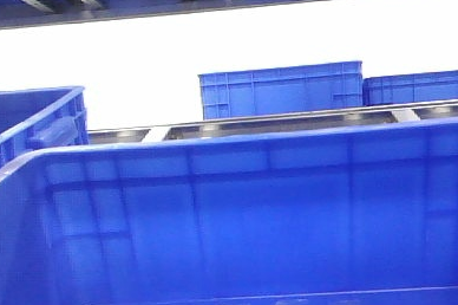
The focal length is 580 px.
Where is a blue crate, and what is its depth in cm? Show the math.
Location: (331, 85)
Edge pixels: (202, 96), (362, 83)
Apparent size = √((362 − 202)² + (96 − 83)²) = 161 px
Physical size ≈ 42.5 cm
Depth = focal length × physical size ÷ apparent size = 580 × 42.5 ÷ 161 = 153.1 cm
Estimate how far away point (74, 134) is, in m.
0.764
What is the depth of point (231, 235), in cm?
53.4
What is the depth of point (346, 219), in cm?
52.2
